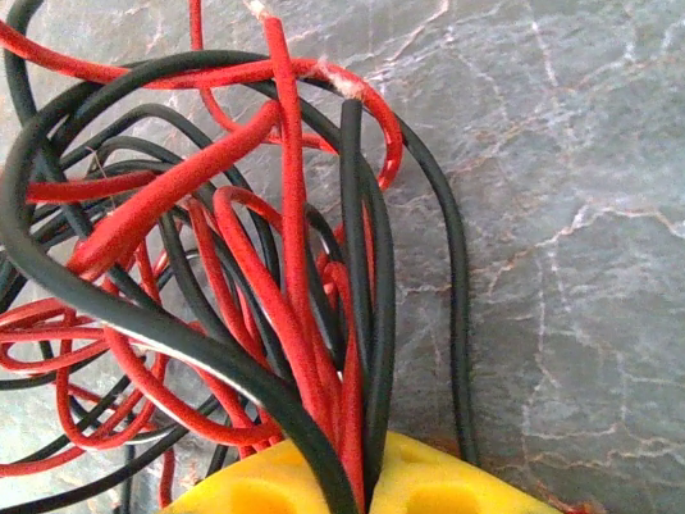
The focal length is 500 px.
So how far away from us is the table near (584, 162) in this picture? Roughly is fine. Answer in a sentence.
In this image, the depth of the table near (584, 162) is roughly 8 cm.

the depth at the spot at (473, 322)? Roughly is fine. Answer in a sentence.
Seen from the camera, the spot at (473, 322) lies at a depth of 9 cm.

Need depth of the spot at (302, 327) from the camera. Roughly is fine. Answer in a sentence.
The spot at (302, 327) appears at a camera distance of 8 cm.

